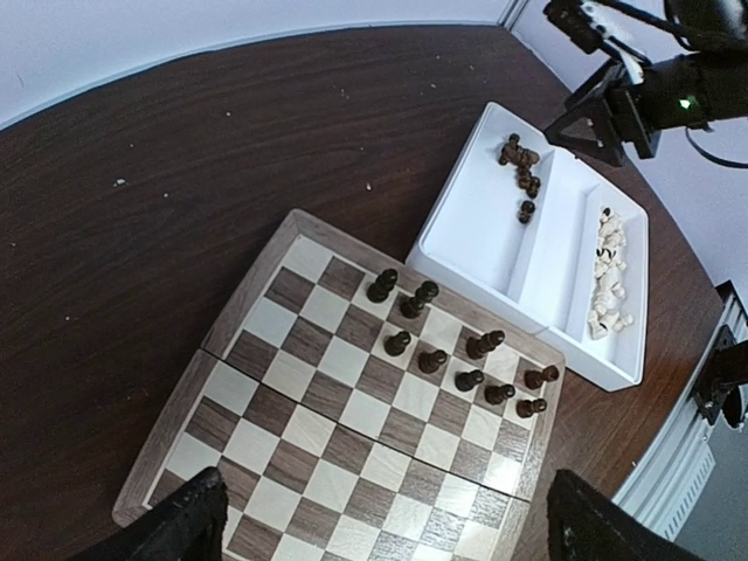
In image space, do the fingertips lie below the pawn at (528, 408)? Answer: Yes.
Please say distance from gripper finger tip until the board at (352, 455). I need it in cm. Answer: About 18.1 centimeters straight-line.
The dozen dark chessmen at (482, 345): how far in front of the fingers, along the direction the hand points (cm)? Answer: Roughly 19.5 centimeters ahead of the tips.
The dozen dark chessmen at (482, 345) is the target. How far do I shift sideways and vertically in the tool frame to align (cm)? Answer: The gripper should go 7.4 centimeters right and 7.5 centimeters down.
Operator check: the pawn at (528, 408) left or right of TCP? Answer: I'd say right.
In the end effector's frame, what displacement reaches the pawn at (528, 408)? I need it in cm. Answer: Using the gripper's own axes, the move from the fingertips to the pawn at (528, 408) is 11.7 centimeters right, 12.5 centimeters down and 17.4 centimeters forward.
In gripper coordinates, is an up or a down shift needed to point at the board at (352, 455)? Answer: In the gripper's frame, the vertical direction toward the board at (352, 455) is down.
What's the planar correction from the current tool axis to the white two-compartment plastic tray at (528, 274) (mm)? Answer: Move 137 millimeters right and 48 millimeters down.
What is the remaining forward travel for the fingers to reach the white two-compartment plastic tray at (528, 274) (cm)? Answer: Looks like 28.1 centimeters.
